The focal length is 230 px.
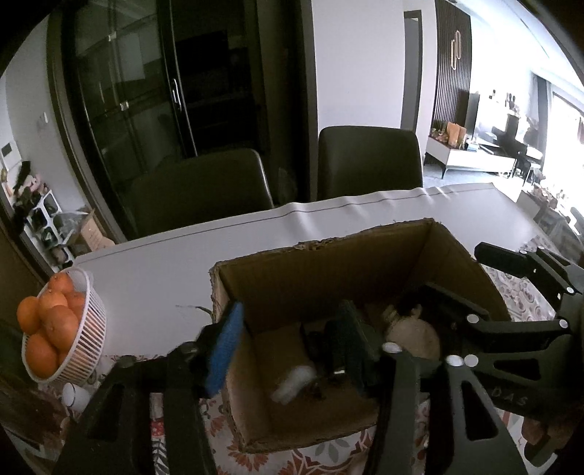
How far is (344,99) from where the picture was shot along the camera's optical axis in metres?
1.059

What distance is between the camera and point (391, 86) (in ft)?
3.346

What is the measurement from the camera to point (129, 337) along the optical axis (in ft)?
0.930

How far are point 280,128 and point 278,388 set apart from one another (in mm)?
1463

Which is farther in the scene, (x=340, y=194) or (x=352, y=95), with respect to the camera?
(x=352, y=95)

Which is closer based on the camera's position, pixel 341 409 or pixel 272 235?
pixel 341 409

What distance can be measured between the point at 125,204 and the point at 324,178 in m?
1.446

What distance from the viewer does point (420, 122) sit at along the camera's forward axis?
84.85 inches

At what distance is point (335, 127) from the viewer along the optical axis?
616 mm

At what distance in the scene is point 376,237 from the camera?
0.648ft

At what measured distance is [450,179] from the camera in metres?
2.050

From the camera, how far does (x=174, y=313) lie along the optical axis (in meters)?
0.319

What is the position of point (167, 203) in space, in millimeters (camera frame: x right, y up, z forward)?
(-302, 112, 492)

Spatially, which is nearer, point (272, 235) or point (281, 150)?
point (272, 235)

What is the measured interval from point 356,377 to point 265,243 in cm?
36.1

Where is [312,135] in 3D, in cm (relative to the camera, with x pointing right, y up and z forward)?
(13.6, 65.2, 118.2)

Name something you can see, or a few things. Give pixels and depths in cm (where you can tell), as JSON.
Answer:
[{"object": "open cardboard box", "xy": [329, 266], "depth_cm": 21.0}, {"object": "pink toy", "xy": [412, 333]}]

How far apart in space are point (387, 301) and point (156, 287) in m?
0.389
